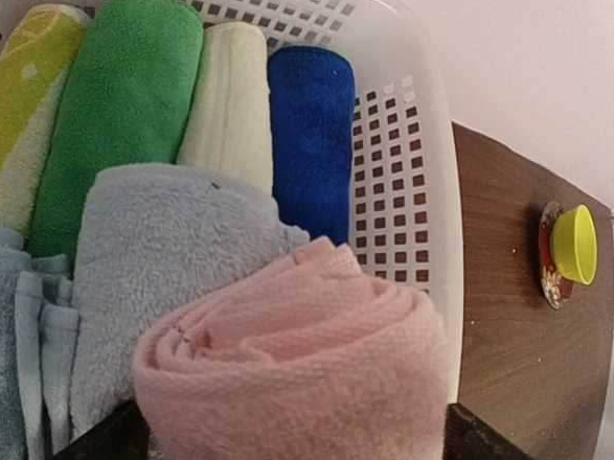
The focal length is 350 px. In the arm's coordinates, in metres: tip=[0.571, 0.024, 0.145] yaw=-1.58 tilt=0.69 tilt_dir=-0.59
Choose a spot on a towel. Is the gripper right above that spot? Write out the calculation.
Towel: pixel (311, 78)
Spot straight below the gripper: (292, 428)
Offset right in the image ≈ 0.039 m
Offset up in the image ≈ 0.159 m
Image right, in the arm's axes = (cos(yaw), sin(yaw)) = (cos(-1.58), sin(-1.58)) = (-0.009, -1.000)
Image up, in the arm's axes = (-sin(yaw), cos(yaw)) = (1.000, -0.009)
Move = offset right × image right + offset up × image up = 0.039 × (-0.009, -1.000) + 0.159 × (1.000, -0.009) = (0.159, -0.040) m
New position = tip + move = (0.571, 0.024) + (0.159, -0.040) = (0.730, -0.016) m
Distance to move = √(0.159² + (-0.040)²) = 0.164 m
Lined up (within 0.02 m)? 0.164 ≥ 0.02, so no
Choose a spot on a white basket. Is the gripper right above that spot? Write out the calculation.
White basket: pixel (406, 233)
Spot straight below the gripper: (292, 428)
Offset right in the image ≈ 0.092 m
Offset up in the image ≈ 0.073 m
Image right, in the arm's axes = (cos(yaw), sin(yaw)) = (cos(-1.58), sin(-1.58)) = (-0.009, -1.000)
Image up, in the arm's axes = (-sin(yaw), cos(yaw)) = (1.000, -0.009)
Move = offset right × image right + offset up × image up = 0.092 × (-0.009, -1.000) + 0.073 × (1.000, -0.009) = (0.072, -0.093) m
New position = tip + move = (0.571, 0.024) + (0.072, -0.093) = (0.643, -0.069) m
Distance to move = √(0.072² + (-0.093)²) = 0.118 m
Lined up (within 0.02 m)? 0.118 ≥ 0.02, so no
